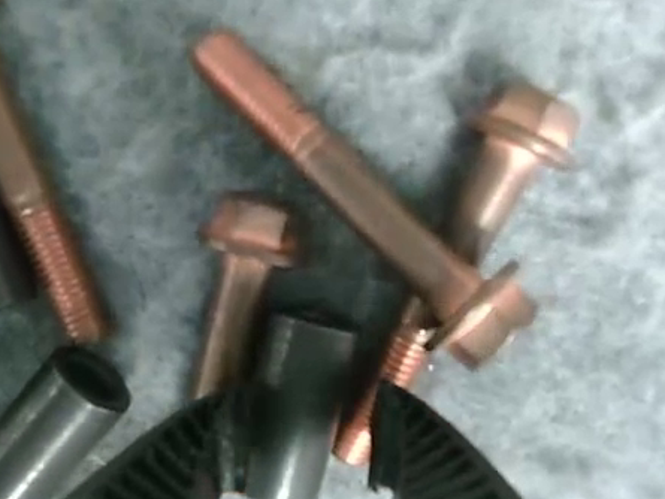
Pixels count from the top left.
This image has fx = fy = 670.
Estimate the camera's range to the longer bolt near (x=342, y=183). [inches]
5 in.

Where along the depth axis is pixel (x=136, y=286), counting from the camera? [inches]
5 in.

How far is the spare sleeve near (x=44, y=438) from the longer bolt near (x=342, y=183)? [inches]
3 in.

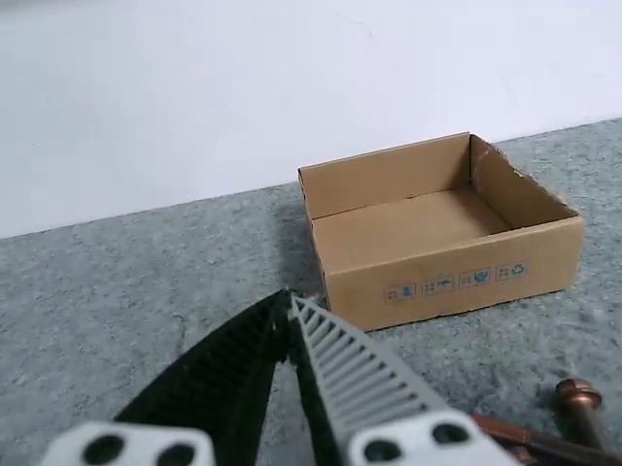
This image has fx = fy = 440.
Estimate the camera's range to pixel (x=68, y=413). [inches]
10 in.

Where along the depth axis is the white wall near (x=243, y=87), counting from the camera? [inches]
16 in.

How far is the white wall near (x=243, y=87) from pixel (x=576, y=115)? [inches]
14 in.

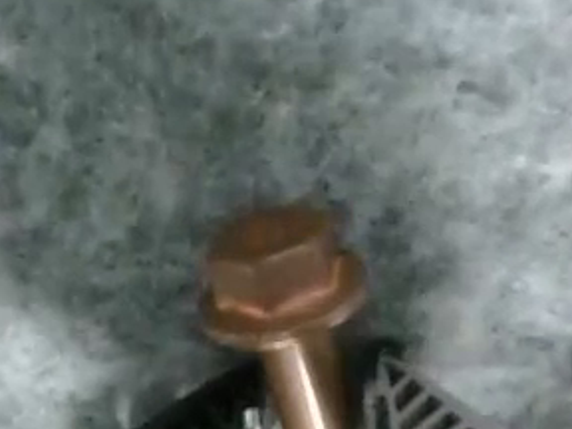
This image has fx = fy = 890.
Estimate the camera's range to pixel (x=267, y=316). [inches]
4 in.

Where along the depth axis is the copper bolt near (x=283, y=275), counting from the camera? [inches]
4 in.

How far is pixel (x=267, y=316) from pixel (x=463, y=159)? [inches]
1 in.

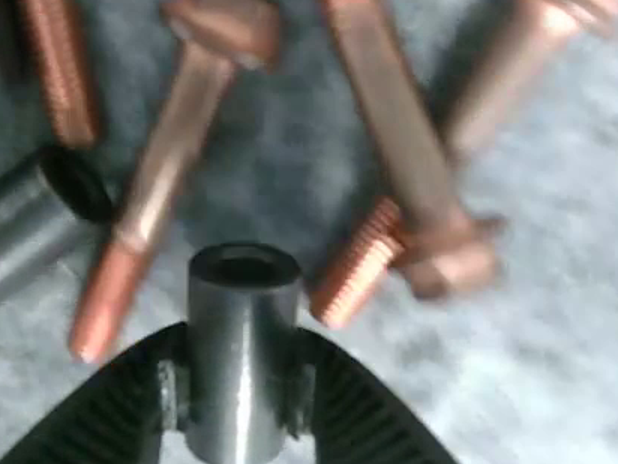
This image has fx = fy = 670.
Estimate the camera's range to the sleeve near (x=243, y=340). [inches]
4 in.

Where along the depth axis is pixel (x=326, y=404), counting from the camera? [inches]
4 in.

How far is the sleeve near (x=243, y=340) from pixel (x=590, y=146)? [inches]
3 in.

